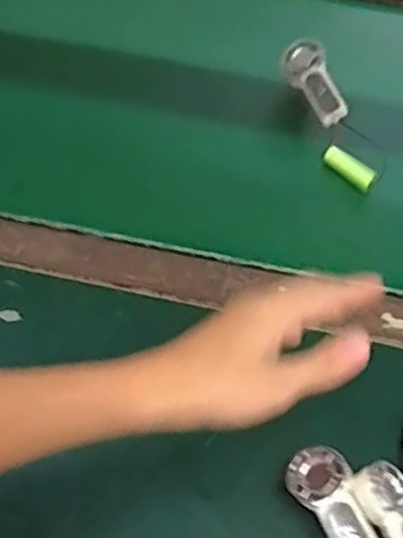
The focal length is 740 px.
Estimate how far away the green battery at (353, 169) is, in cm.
66.1
